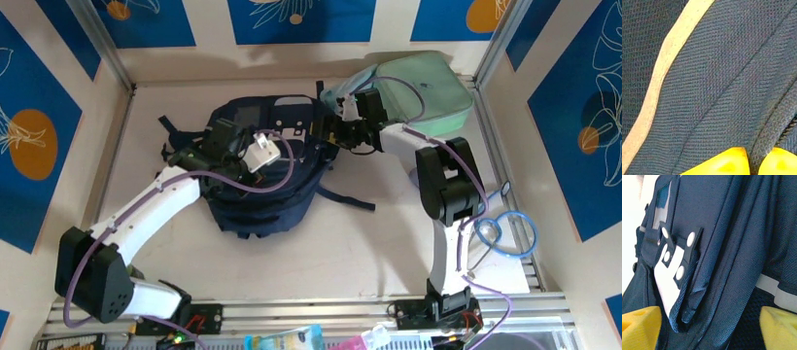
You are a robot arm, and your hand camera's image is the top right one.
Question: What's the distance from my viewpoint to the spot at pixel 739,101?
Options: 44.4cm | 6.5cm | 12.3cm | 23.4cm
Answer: 12.3cm

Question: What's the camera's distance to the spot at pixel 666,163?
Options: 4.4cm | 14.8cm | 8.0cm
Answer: 14.8cm

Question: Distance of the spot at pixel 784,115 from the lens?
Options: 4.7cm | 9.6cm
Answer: 9.6cm

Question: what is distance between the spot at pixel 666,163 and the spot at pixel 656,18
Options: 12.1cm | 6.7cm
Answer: 6.7cm

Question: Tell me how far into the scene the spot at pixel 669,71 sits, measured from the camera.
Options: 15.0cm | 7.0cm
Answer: 15.0cm

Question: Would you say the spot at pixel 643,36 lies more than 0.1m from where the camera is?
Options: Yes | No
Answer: Yes

